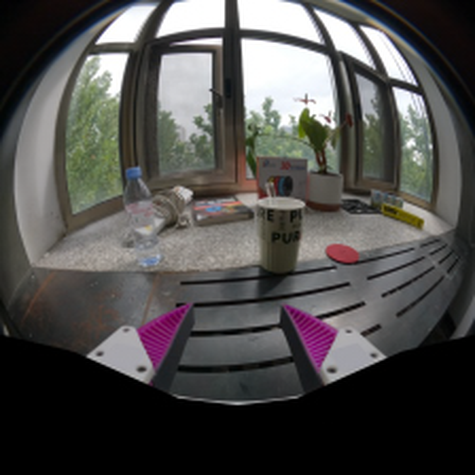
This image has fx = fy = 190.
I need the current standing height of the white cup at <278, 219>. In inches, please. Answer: 5.1 in
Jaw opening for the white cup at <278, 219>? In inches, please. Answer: 3.2 in
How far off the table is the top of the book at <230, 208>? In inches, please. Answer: 1.0 in
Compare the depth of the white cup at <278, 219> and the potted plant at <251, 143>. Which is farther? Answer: the potted plant
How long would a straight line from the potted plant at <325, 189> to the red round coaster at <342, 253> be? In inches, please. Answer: 14.4 in
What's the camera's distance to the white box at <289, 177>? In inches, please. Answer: 27.5 in
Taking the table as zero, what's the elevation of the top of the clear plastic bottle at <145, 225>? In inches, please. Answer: 7.9 in
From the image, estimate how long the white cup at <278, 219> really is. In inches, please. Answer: 5.8 in
